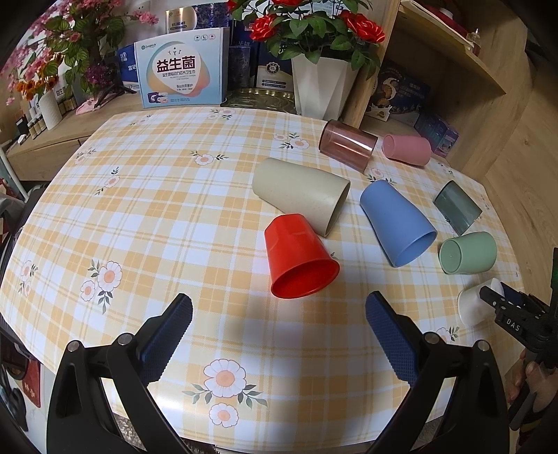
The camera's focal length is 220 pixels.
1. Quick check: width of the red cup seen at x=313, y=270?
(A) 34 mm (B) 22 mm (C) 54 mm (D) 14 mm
C
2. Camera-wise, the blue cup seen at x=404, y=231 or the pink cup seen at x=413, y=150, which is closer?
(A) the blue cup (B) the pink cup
A
